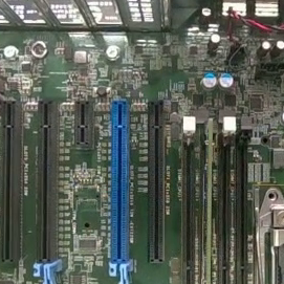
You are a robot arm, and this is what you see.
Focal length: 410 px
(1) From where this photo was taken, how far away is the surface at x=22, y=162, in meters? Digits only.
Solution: 0.246
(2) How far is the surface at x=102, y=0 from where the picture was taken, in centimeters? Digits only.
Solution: 21.5
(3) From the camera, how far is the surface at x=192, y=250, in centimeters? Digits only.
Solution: 23.2
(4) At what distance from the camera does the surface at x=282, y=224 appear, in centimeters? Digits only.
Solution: 22.6
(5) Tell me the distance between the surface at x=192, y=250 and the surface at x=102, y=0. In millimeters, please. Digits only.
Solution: 142
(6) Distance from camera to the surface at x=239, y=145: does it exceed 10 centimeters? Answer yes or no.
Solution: Yes
